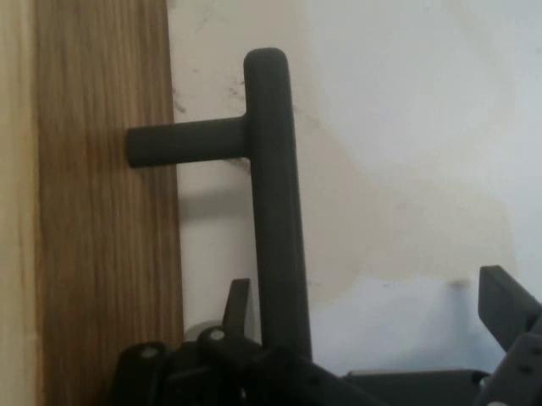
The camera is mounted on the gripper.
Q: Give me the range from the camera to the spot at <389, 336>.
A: around 21.2 cm
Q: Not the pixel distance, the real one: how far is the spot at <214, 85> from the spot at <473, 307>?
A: around 14.7 cm
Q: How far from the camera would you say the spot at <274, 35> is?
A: around 23.5 cm
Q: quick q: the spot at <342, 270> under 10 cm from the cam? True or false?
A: false
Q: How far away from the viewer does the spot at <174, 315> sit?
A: around 20.6 cm
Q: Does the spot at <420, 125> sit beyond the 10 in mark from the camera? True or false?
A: false
